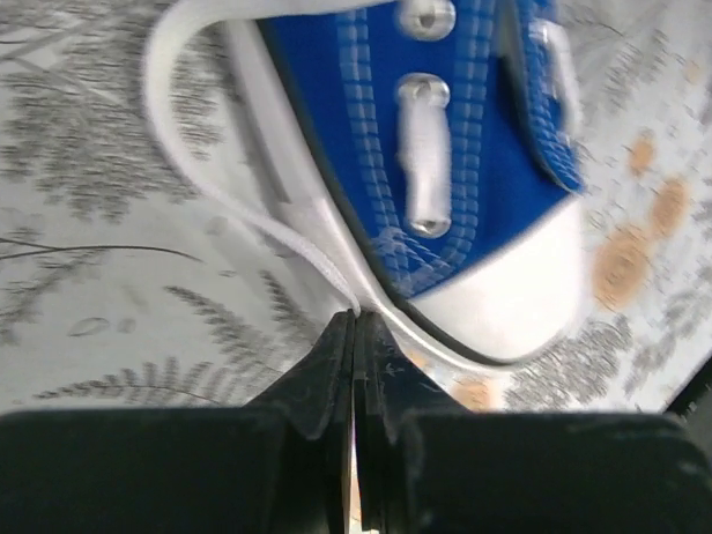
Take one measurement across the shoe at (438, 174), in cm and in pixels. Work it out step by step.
True size ≈ 11.2 cm
Edges: (184, 174), (578, 174)
Apparent size = 578 - 184 = 394 px
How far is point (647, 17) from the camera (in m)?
0.211
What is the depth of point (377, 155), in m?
0.122
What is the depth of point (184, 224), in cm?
14.0
